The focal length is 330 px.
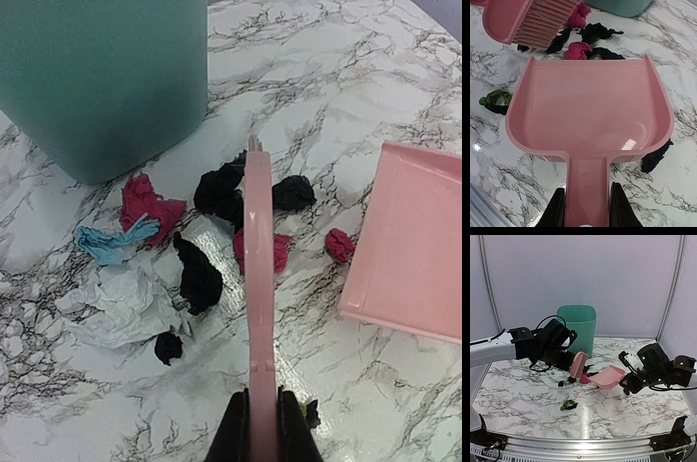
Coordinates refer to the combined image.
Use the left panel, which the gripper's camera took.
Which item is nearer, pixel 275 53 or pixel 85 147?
pixel 85 147

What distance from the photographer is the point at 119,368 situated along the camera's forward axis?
0.279 m

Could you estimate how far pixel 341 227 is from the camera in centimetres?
31.7

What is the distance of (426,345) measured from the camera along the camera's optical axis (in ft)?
0.901

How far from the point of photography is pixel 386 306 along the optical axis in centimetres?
18.4

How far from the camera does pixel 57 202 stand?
0.334m

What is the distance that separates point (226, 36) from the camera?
41.0 centimetres

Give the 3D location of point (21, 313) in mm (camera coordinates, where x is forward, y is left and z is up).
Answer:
(296, 229, -87)

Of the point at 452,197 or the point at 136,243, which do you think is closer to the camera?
the point at 452,197

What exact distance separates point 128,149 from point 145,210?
6.7cm

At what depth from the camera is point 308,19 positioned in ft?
1.394

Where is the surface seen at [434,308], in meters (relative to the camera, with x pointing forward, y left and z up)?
(0.176, -0.130, -0.050)

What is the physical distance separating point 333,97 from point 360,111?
0.038 metres

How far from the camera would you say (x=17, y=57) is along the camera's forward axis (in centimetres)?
15.0

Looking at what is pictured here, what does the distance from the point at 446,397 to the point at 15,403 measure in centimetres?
45.8

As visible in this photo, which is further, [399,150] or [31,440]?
[31,440]

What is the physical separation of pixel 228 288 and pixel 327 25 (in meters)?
0.418
